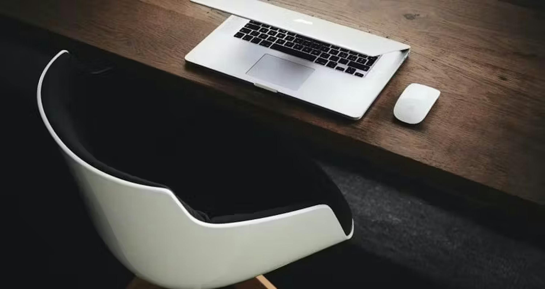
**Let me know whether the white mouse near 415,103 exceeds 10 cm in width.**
No

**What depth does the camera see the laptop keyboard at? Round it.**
207 cm

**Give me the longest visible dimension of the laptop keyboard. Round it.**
27 cm

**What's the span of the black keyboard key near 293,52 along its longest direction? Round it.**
9 cm

